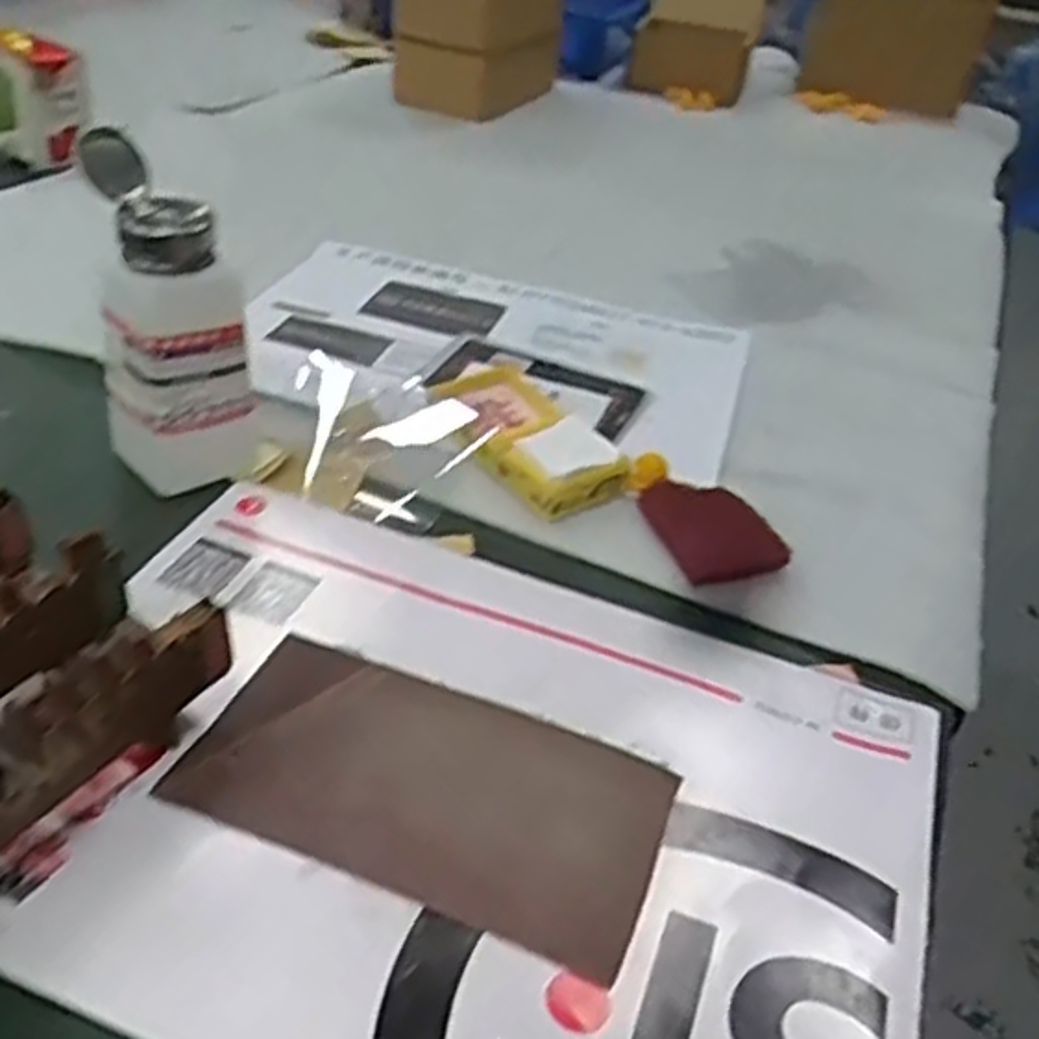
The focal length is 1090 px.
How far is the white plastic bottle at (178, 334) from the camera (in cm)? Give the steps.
Edges: (123, 132), (167, 497)
Physical size ≈ 16.4 cm
Size in pixels = √((167 − 123)² + (497 − 132)²) = 368 px
Distance = focal length × physical size ÷ size in pixels = 1090 × 16.4 ÷ 368 = 48.6 cm
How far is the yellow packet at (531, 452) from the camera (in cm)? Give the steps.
Edges: (456, 378), (606, 502)
Physical size ≈ 10.0 cm
Size in pixels = √((606 − 456)² + (502 − 378)²) = 195 px
Distance = focal length × physical size ÷ size in pixels = 1090 × 10.0 ÷ 195 = 55.9 cm
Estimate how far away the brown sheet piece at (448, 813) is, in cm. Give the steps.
Edges: (225, 707), (648, 886)
Physical size ≈ 16.0 cm
Size in pixels = √((648 − 225)² + (886 − 707)²) = 459 px
Distance = focal length × physical size ÷ size in pixels = 1090 × 16.0 ÷ 459 = 38.0 cm
